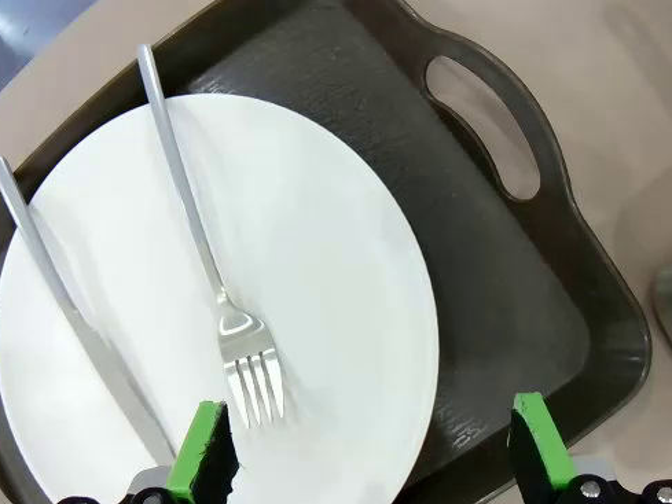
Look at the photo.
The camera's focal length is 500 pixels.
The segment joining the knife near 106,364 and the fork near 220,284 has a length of 8.1 centimetres.
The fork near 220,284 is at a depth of 24.1 centimetres.
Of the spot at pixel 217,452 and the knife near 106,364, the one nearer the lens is the spot at pixel 217,452.
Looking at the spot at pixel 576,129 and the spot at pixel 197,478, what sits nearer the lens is the spot at pixel 197,478.
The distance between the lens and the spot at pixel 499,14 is 25.5 centimetres.
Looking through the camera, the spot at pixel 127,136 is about 25.6 centimetres away.
